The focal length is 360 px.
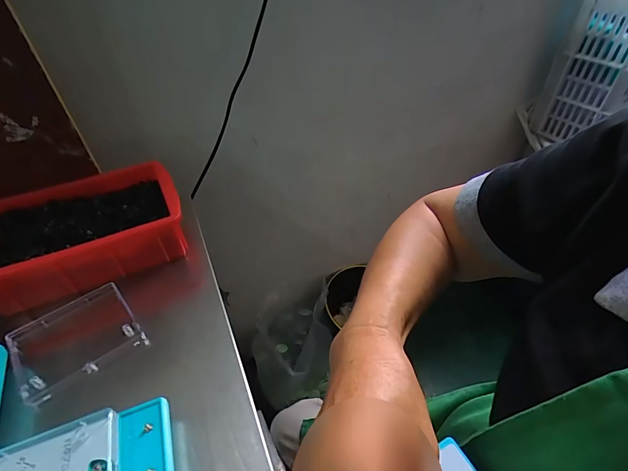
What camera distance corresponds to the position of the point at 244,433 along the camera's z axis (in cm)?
28.4

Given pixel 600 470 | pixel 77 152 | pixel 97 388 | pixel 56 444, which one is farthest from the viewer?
pixel 77 152

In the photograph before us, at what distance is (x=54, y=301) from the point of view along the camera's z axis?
38.1 cm

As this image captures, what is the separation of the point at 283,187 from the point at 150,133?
10.59 inches

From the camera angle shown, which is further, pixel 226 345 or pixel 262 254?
pixel 262 254

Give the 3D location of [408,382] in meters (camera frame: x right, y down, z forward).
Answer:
(0.049, 0.076, 0.186)

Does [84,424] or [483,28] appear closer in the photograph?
[84,424]

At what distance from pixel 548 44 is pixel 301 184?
79.2 centimetres

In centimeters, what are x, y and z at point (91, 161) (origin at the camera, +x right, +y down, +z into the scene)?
(-26.0, -8.7, 43.7)

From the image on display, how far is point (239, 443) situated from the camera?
27.9cm

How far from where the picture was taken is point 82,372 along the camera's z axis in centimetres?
32.4

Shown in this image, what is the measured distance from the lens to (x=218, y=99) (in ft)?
1.907

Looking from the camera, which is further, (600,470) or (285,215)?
(285,215)

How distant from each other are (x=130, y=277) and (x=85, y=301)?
0.153ft

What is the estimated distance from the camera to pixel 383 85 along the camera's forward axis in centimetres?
68.2

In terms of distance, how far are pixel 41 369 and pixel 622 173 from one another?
1.755ft

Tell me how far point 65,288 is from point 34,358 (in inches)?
3.75

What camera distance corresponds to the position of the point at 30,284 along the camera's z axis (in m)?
0.361

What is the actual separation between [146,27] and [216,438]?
57.4 cm

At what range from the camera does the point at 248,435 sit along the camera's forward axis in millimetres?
283

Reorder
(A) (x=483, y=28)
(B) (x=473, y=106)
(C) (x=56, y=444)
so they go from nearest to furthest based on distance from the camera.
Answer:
1. (C) (x=56, y=444)
2. (A) (x=483, y=28)
3. (B) (x=473, y=106)

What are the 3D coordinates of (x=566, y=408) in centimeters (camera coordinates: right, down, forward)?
(12.2, 8.4, 17.1)

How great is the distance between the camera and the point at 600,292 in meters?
0.187
